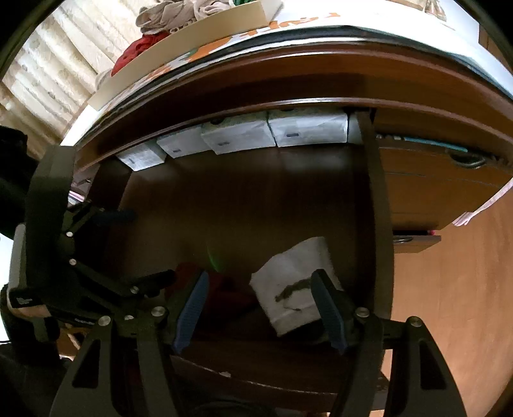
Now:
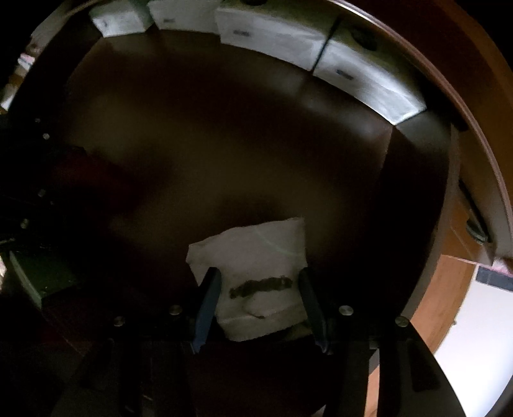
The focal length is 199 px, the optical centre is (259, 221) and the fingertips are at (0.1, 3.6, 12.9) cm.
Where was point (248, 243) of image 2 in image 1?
[285, 261]
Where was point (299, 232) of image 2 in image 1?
[322, 245]
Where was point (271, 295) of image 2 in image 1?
[303, 293]
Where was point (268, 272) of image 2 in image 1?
[299, 277]
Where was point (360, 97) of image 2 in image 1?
[313, 141]
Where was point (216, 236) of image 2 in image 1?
[266, 263]
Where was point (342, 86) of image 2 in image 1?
[298, 142]
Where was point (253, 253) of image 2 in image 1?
[288, 267]
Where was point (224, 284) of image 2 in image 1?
[271, 293]
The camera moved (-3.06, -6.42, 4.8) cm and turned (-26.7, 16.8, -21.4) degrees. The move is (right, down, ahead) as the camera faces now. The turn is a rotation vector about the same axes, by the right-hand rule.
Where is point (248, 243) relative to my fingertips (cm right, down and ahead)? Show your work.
Same point in image 1: (285, 261)
Lens distortion: small
Corrected for the turn = (285, 261) rotated by (26.7, -16.8, 21.4) degrees = (227, 164)
Disparity in y = 164 - 243 = -79 px
Pixels from centre = 164 - 221 = -57 px
Depth = (focal length * move down - pixels from centre * move ahead) / disparity = (199 * (-6.42) - (-57) * 4.8) / (-79) = (-1277.58 - (-273.6)) / (-79) = -1003.98 / (-79) = 12.7 cm
Right of the camera = (x - centre x) * depth / focal length = (248 - 259) * 12.7 / 199 = -0.7 cm
Down from the camera = (y - centre y) * depth / focal length = (243 - 221) * 12.7 / 199 = 1.4 cm
From the fingertips = (right, down, depth) - fingertips = (-0.7, 1.4, 12.7) - (0.1, 3.6, 12.9) = (-0.8, -2.2, -0.2) cm
Between the fingers? no
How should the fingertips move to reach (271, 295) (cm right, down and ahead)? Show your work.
Same point in image 1: (303, 293)
Lens distortion: small
Corrected for the turn = (303, 293) rotated by (26.7, -16.8, 21.4) degrees = (233, 198)
Disparity in y = 198 - 295 = -97 px
Pixels from centre = 198 - 221 = -23 px
Depth = (focal length * move down - pixels from centre * move ahead) / disparity = (199 * (-6.42) - (-23) * 4.8) / (-97) = (-1277.58 - (-110.4)) / (-97) = -1167.18 / (-97) = 12.0 cm
Right of the camera ~ 0.8 cm
Down from the camera ~ 4.8 cm
From the fingertips = (right, down, depth) - fingertips = (0.8, 4.8, 12.0) - (0.1, 3.6, 12.9) = (0.7, 1.2, -0.9) cm
Between the fingers? yes
